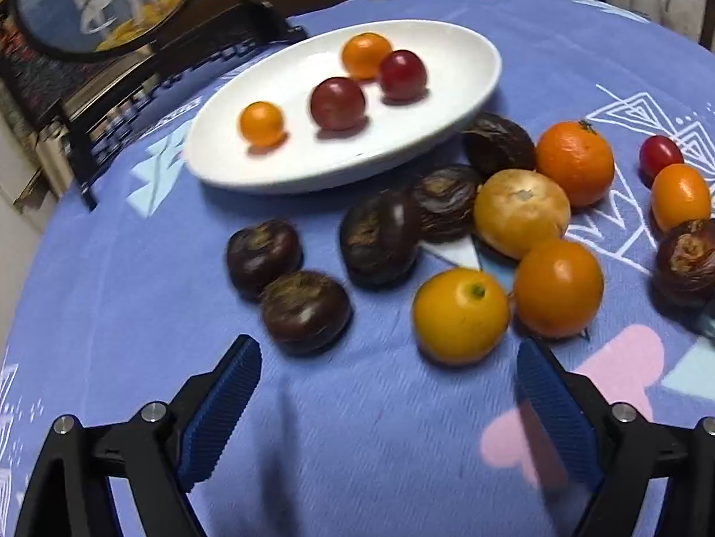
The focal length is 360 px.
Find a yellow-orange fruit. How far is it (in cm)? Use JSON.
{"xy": [460, 320], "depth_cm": 11.2}
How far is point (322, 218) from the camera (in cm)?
20.2
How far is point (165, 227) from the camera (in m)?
0.239
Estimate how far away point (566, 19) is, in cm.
33.2
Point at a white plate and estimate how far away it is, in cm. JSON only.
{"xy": [335, 171], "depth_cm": 17.1}
